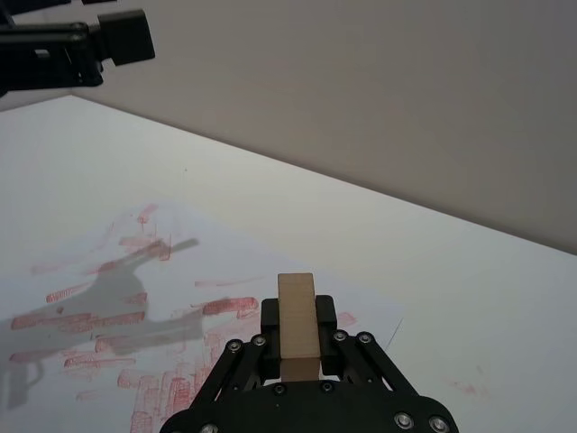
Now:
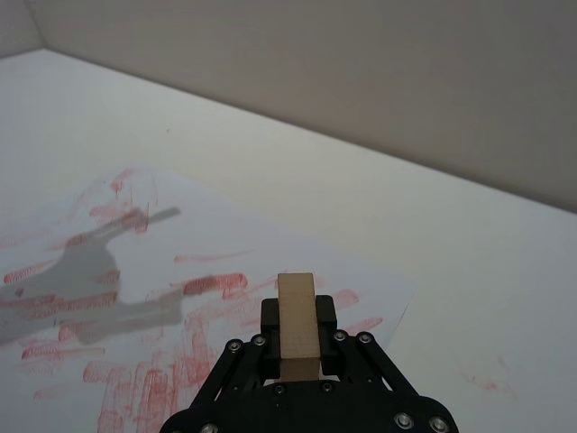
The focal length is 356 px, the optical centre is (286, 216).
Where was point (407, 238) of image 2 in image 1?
[400, 268]
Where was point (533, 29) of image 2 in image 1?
[498, 93]
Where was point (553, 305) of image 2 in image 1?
[526, 327]
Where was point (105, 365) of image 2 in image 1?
[136, 373]
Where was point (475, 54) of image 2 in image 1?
[454, 111]
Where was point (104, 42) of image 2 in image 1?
[129, 91]
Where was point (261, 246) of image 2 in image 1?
[270, 274]
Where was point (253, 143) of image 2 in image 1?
[263, 183]
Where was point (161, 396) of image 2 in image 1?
[185, 400]
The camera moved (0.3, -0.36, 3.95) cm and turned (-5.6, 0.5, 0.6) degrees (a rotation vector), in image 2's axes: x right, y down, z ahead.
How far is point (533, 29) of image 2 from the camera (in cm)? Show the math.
In image 1: (498, 93)
Lens distortion: small
With the camera's turn undone = (498, 93) rotated by (5.6, -0.5, -0.6) degrees = (501, 51)
Disparity in x = 501 - 533 = -32 px
Pixels from centre = 501 - 286 = 215 px
Depth = (focal length * move right - pixels from centre * move ahead) / disparity = (356 * 0.3 - 215 * 3.95) / (-32) = (106.8 - 849.25) / (-32) = -742.45 / (-32) = 23.2 cm
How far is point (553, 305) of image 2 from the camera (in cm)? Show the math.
In image 1: (526, 327)
Lens distortion: small
With the camera's turn undone = (526, 327) rotated by (5.6, -0.5, -0.6) degrees = (517, 287)
Disparity in x = 517 - 553 = -36 px
Pixels from centre = 517 - 286 = 231 px
Depth = (focal length * move right - pixels from centre * move ahead) / disparity = (356 * 0.3 - 231 * 3.95) / (-36) = (106.8 - 912.45) / (-36) = -805.65 / (-36) = 22.4 cm
